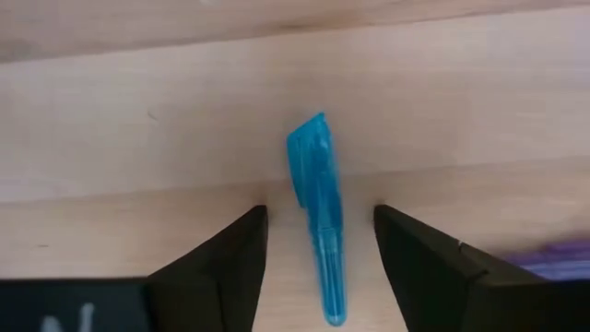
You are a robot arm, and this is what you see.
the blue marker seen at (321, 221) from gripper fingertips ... 0.008 m
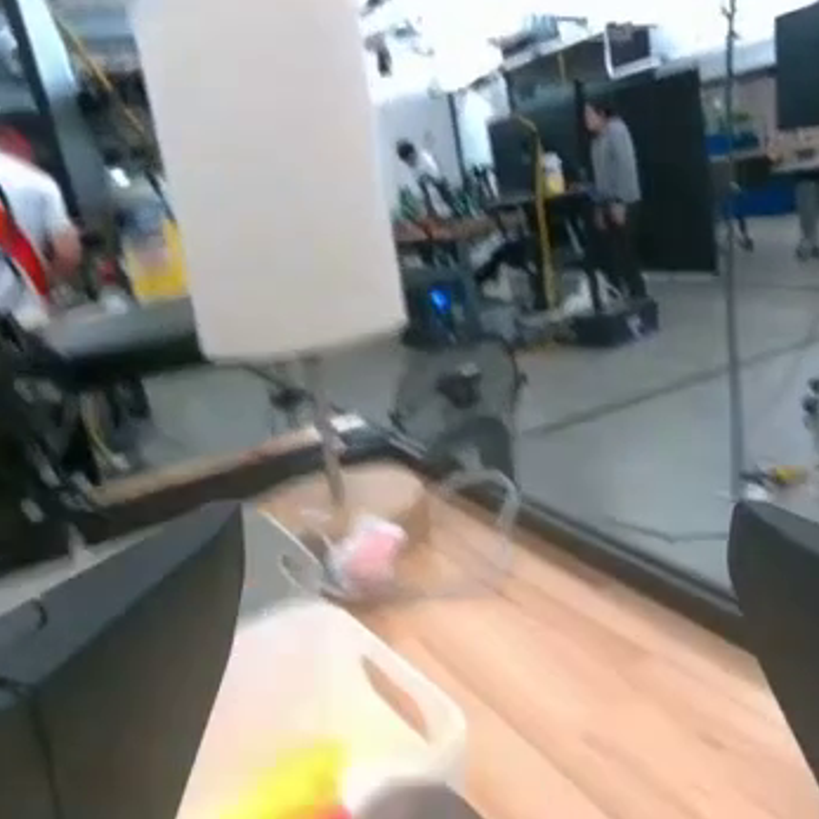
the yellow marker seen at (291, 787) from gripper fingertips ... 0.297 m
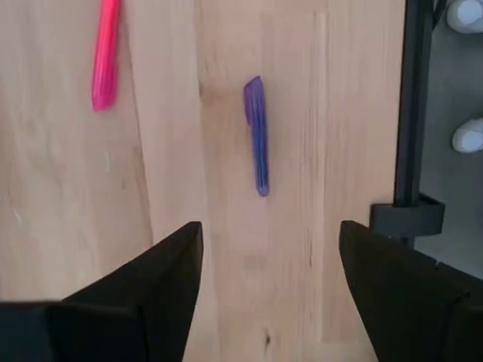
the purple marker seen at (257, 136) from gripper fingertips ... 0.147 m
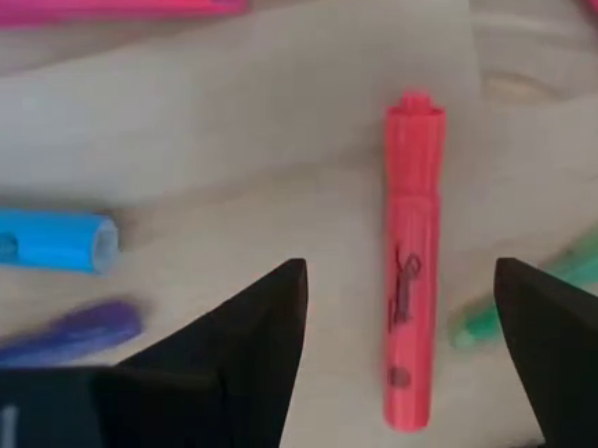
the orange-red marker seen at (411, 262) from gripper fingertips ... 0.033 m
